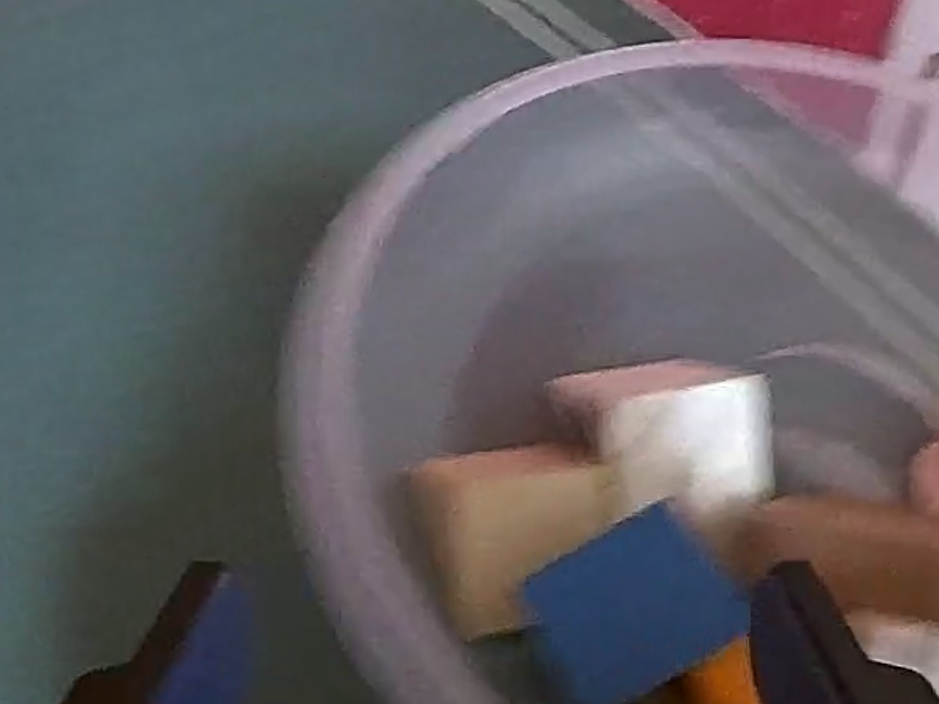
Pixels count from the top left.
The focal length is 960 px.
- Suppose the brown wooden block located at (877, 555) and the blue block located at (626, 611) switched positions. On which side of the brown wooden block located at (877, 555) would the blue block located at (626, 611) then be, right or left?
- Right
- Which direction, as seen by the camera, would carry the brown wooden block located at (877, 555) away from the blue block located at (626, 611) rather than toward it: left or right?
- Right
